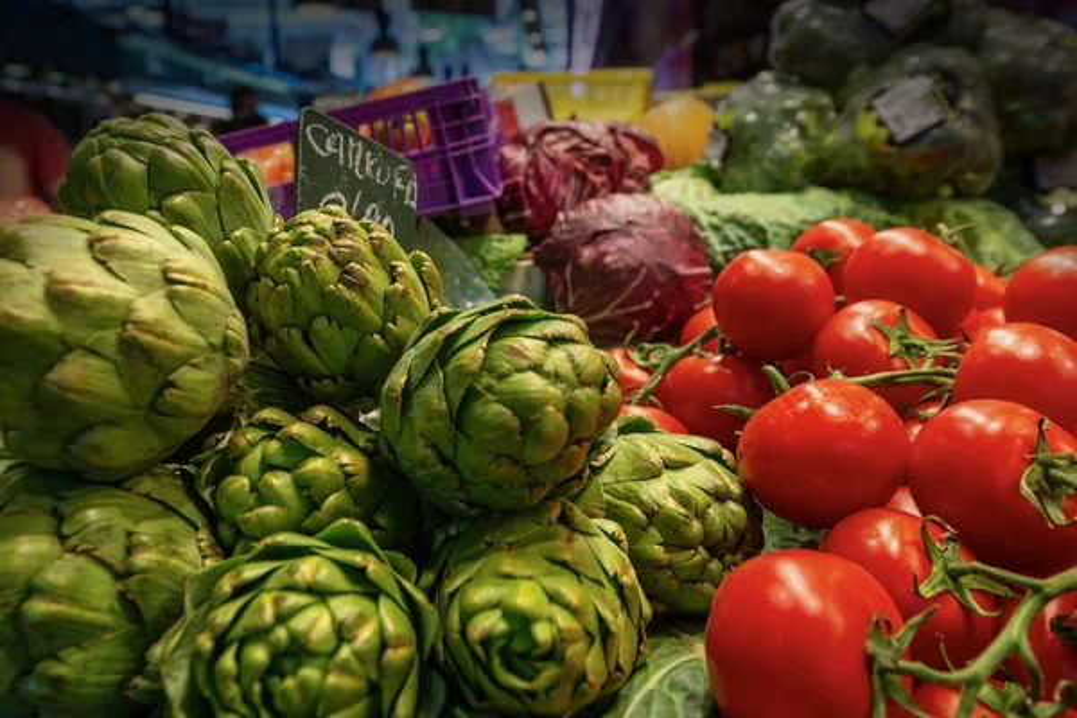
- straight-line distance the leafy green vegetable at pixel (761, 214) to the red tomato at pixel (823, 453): 51.6 centimetres
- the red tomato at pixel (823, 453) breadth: 7.9 centimetres
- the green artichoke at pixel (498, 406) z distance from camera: 37.9 centimetres
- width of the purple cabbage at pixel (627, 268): 14.7 centimetres
